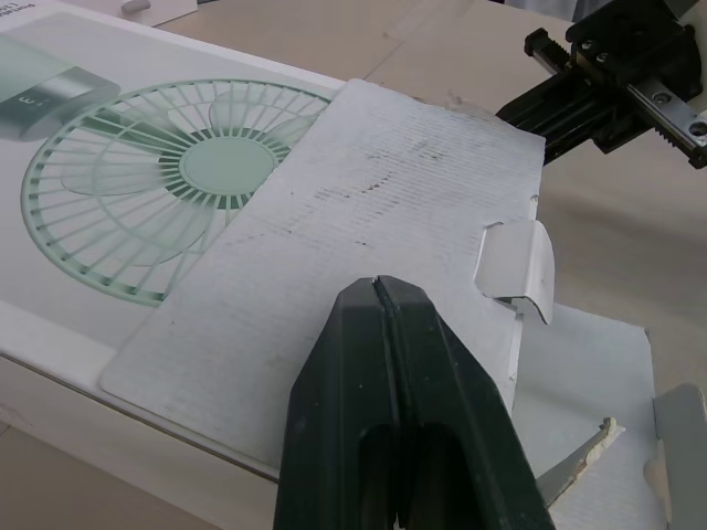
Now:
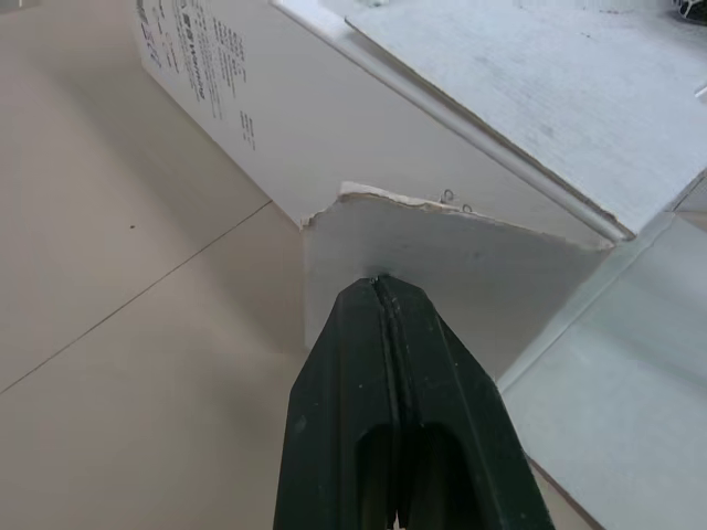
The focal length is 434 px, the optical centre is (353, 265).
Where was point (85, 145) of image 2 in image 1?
out of view
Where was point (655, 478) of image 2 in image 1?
out of view
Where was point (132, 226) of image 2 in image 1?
out of view
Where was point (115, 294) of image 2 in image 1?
out of view
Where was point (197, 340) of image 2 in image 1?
out of view
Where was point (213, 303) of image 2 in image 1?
out of view
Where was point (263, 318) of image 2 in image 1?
out of view
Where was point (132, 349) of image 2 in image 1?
out of view
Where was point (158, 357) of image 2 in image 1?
out of view
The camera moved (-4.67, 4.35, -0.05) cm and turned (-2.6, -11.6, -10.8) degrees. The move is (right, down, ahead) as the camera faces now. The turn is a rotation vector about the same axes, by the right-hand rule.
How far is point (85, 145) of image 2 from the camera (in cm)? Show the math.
In image 1: out of view, so can't triangulate
Depth by eye ≈ 20.2 cm
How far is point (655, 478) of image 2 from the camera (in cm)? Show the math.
In image 1: out of view, so can't triangulate
Depth by eye ≈ 12.7 cm
